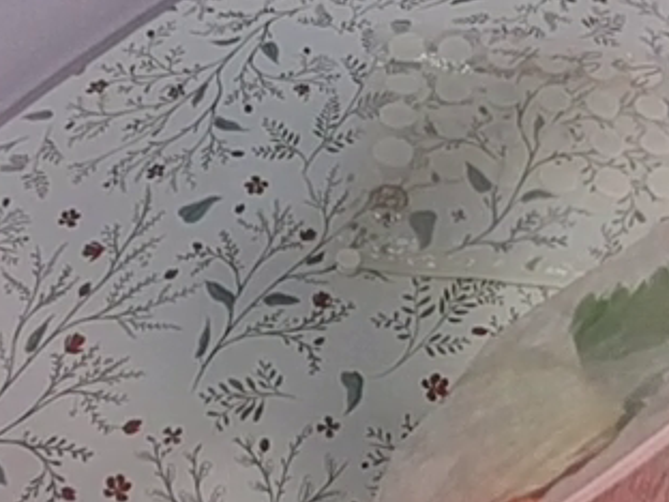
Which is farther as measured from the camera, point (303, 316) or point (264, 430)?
point (303, 316)

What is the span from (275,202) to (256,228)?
2.6 cm

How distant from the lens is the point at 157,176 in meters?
0.540

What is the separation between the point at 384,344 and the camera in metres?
0.448

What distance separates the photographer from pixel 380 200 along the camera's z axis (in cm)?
51.5

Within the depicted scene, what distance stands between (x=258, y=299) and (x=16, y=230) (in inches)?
7.92

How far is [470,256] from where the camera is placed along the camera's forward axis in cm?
48.4

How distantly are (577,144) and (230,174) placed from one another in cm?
26.7

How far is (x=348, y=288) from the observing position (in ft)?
1.555

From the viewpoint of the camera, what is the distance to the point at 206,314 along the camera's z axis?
0.467 meters

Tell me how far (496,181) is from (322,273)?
14.8 centimetres

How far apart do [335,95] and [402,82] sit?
0.185ft

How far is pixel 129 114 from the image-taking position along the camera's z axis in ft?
1.917

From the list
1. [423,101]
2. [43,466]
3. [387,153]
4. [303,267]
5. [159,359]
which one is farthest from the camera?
[423,101]

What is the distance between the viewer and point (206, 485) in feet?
1.311

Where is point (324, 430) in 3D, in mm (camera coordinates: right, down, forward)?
(-6, 104, 417)

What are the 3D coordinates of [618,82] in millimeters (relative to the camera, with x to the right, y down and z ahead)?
(242, -146, 584)

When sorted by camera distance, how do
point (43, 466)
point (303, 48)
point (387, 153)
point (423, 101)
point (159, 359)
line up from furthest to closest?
1. point (303, 48)
2. point (423, 101)
3. point (387, 153)
4. point (159, 359)
5. point (43, 466)

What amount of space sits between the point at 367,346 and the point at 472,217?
0.411 ft

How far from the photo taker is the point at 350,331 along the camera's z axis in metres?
0.455

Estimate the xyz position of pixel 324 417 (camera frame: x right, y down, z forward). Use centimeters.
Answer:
(-0.6, 9.7, 42.2)

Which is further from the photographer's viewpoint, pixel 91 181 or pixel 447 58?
pixel 447 58
